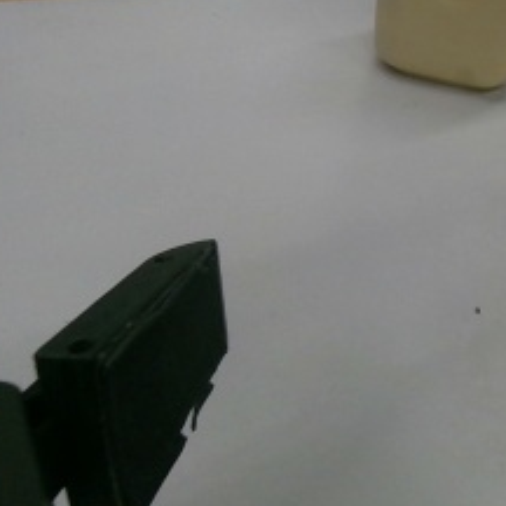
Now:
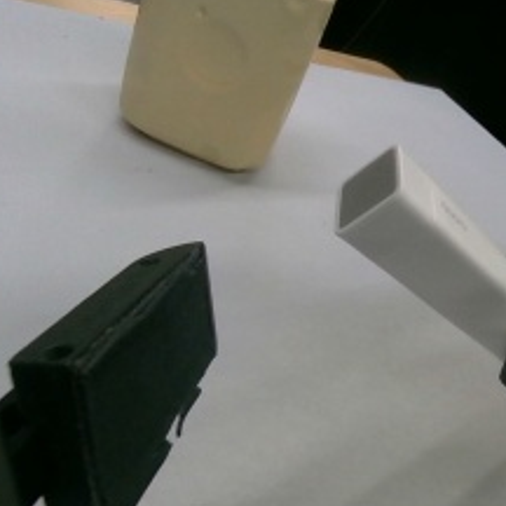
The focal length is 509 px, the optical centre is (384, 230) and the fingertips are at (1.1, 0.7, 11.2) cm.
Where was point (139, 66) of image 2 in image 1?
[388, 6]
